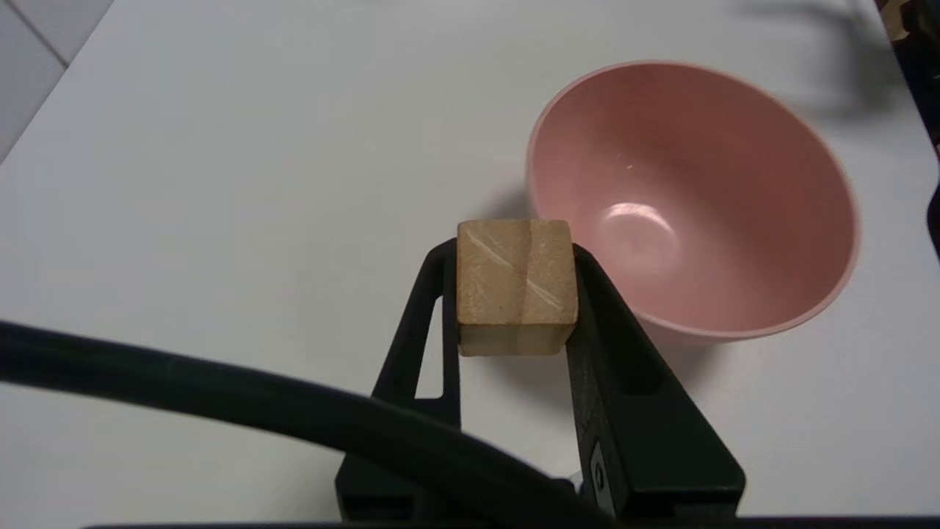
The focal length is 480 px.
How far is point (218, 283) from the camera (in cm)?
26.4
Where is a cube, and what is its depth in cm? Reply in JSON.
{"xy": [516, 283], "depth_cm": 12.5}
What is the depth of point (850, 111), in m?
0.33
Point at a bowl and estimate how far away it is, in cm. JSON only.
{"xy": [689, 199], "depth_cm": 27.6}
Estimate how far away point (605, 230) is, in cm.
27.9
